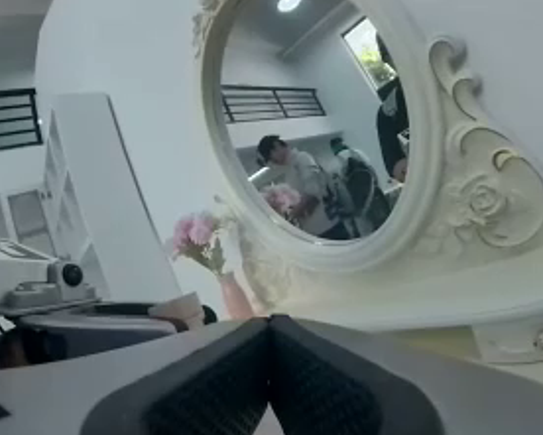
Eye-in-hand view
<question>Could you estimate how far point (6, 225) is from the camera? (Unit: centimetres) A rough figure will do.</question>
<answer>154 cm.</answer>
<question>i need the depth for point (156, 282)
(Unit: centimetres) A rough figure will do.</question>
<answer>Somewhere near 114 cm.</answer>
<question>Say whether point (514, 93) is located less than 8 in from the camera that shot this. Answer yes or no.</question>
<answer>No</answer>
